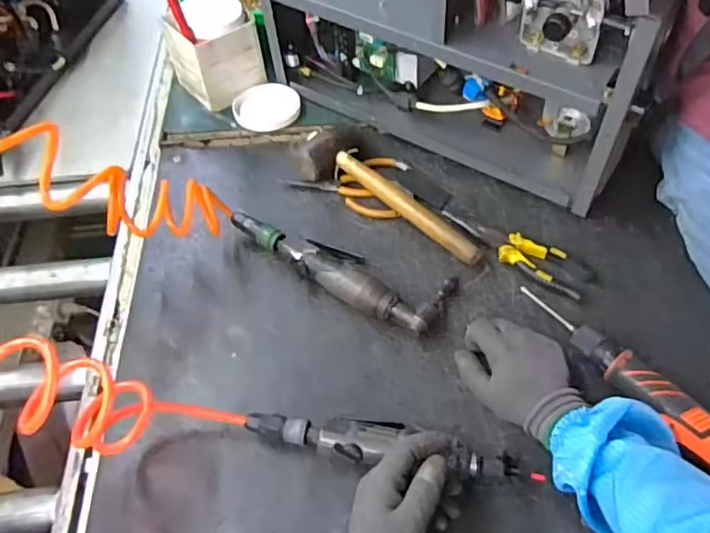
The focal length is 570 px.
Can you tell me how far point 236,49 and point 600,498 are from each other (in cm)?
75.1

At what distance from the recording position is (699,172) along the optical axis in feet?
1.946

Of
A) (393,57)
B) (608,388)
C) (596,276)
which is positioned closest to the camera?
(608,388)

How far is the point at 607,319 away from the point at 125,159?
2.329ft

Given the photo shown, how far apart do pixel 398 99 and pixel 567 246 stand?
0.316 m

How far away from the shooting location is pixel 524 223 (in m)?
0.738

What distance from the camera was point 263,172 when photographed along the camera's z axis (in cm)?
82.9

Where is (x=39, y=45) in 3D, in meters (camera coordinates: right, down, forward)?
(-0.510, -0.359, 0.969)

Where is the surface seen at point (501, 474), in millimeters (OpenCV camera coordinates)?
(138, 196, 528)

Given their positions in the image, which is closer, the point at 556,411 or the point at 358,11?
the point at 556,411

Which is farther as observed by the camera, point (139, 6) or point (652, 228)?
point (139, 6)

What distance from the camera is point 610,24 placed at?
575 millimetres

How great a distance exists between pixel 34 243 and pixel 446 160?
790 mm

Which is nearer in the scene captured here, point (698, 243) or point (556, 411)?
point (556, 411)

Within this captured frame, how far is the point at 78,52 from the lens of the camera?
107.6 cm

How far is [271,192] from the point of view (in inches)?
31.63

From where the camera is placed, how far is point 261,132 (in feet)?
2.845

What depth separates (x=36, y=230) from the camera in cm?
111.4

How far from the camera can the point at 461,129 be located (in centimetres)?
83.9

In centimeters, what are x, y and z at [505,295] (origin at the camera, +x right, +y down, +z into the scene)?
(18.2, 3.5, 67.9)

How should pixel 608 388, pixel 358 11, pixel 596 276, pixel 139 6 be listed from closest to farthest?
pixel 608 388, pixel 596 276, pixel 358 11, pixel 139 6

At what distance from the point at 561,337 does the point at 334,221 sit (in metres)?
0.324

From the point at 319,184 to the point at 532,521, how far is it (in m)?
0.490
